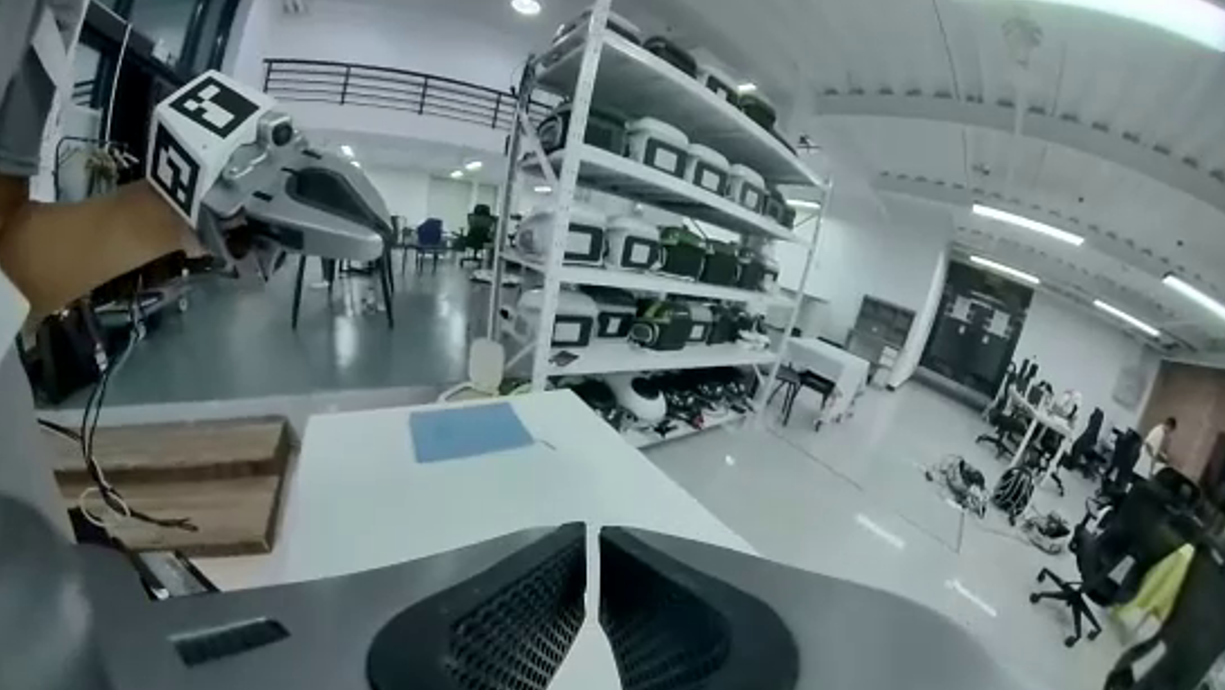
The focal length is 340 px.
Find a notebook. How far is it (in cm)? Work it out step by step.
Pixel: (470, 434)
Endpoints: (412, 438), (524, 426)
Span in pixels = √((524 - 412)² + (438 - 426)²) = 113 px
Physical span ≈ 21.5 cm
Depth = focal length · physical span / span in pixels = 340 · 21.5 / 113 = 64.7 cm
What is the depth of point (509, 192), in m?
1.48
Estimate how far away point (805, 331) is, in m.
5.14
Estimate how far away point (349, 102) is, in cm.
430.9
